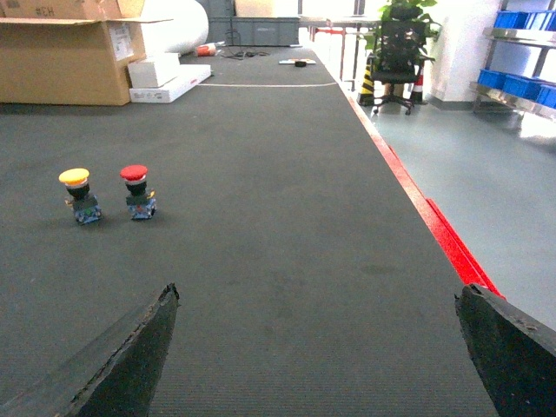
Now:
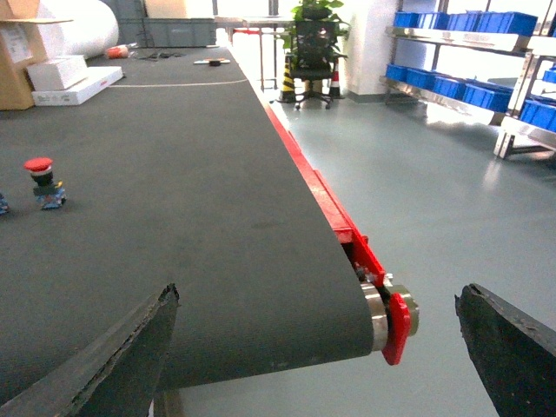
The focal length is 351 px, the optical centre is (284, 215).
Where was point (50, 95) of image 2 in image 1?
[145, 92]
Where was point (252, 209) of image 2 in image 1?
[358, 245]
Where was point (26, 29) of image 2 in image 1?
[131, 28]
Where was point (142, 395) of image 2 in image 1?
on the gripper
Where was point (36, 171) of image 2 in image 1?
[131, 180]
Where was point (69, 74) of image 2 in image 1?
[163, 72]
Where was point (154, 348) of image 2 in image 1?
on the gripper
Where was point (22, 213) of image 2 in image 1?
[113, 221]
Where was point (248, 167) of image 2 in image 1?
[348, 187]
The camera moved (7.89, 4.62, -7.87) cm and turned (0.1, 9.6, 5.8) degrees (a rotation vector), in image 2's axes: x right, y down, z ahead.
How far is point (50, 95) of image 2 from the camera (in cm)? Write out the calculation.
Match in image 1: (145, 92)
Lens distortion: small
With the camera's turn undone = (145, 92) rotated by (-0.1, -9.6, -5.8) degrees = (58, 101)
Shift in x = 58 − 50 = 8 px, too small to triangulate
Estimated depth ≈ 114.3 cm
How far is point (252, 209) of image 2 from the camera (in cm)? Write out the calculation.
Match in image 1: (358, 245)
Lens distortion: small
With the camera's turn undone = (358, 245) rotated by (-0.1, -9.6, -5.8) degrees = (301, 240)
Shift in x = 301 − 252 = 49 px
Pixels from centre = 301 − 284 = 17 px
Depth = (focal length × move right − pixels from centre × move ahead) ÷ shift = (351 × 7.89 − 17 × (-7.87)) ÷ 49 = (2769.39 − (-133.79)) ÷ 49 = 2903.18 ÷ 49 = 59.2 cm
